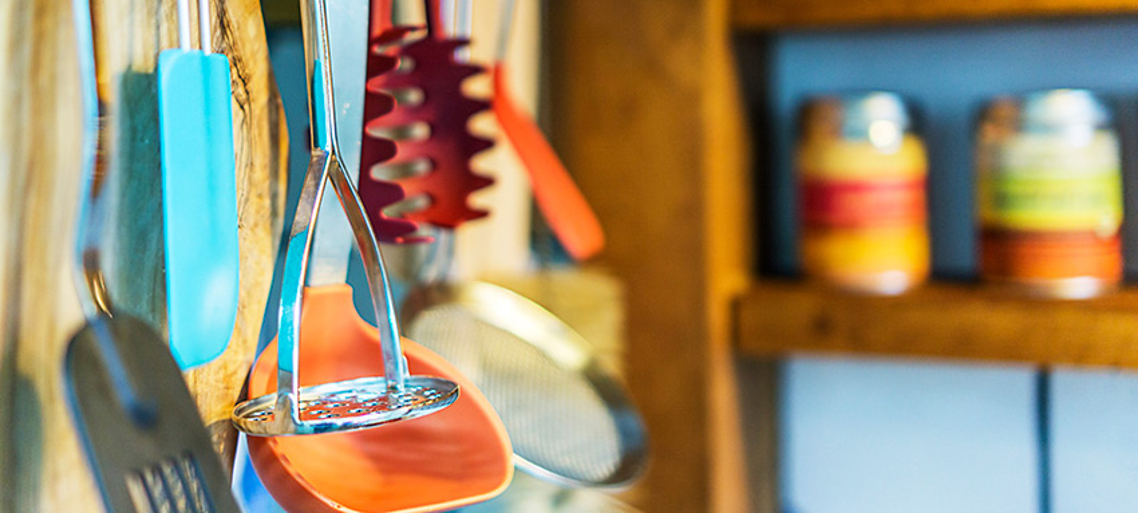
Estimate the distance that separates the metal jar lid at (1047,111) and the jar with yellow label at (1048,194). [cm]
5.6
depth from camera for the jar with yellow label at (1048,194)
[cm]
100.3
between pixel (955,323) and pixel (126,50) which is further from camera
pixel (955,323)
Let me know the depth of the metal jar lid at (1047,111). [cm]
99.6
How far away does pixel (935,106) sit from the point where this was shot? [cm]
112.8
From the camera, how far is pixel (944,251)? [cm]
114.1
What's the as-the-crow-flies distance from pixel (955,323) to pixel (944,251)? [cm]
10.9
